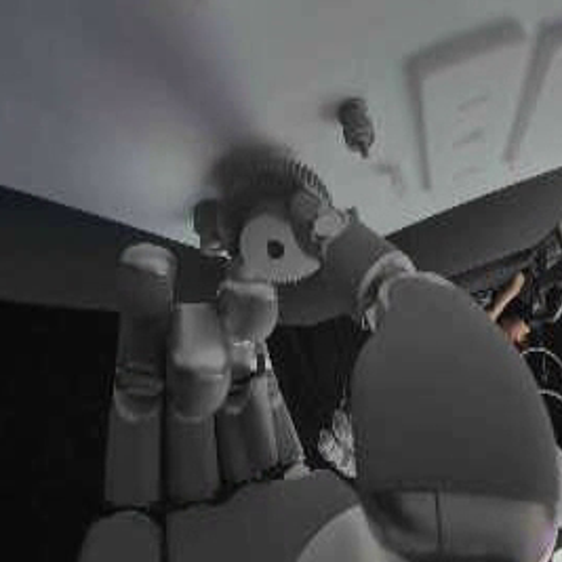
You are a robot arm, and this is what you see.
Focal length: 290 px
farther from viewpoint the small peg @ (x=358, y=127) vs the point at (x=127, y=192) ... point at (x=127, y=192)
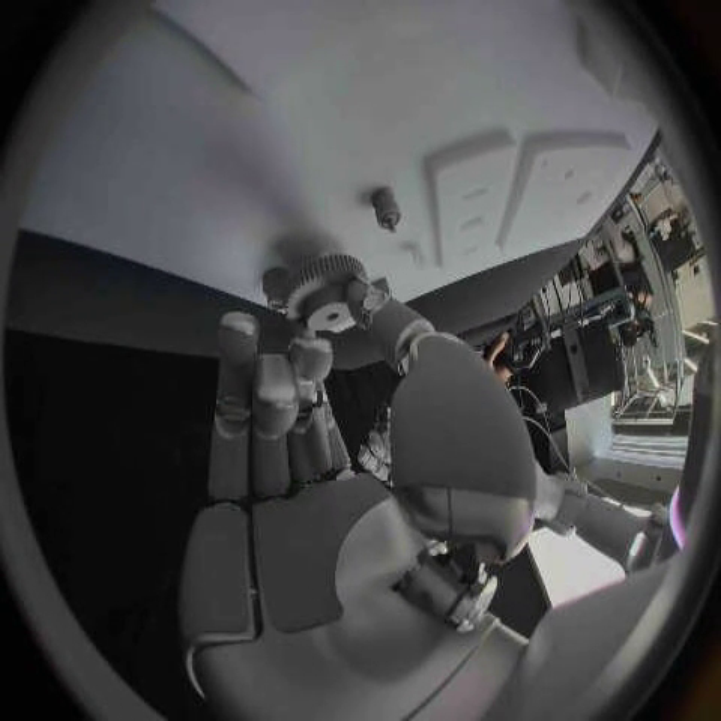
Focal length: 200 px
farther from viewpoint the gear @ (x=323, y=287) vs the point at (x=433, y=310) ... point at (x=433, y=310)
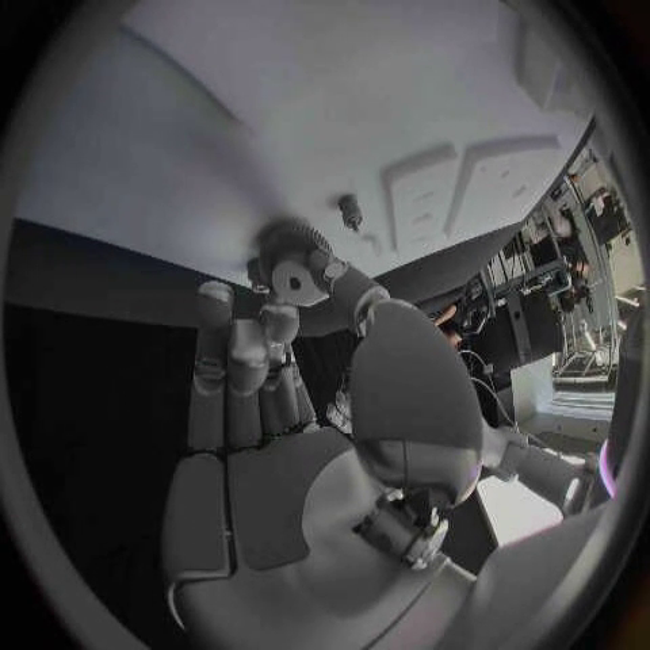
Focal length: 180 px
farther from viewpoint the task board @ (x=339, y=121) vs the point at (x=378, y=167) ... point at (x=378, y=167)
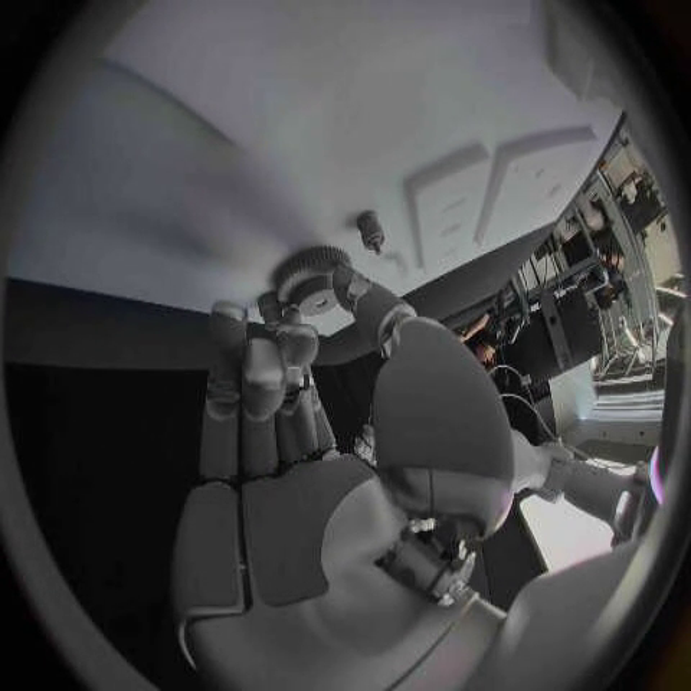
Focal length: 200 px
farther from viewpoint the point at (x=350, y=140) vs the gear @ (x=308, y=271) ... gear @ (x=308, y=271)
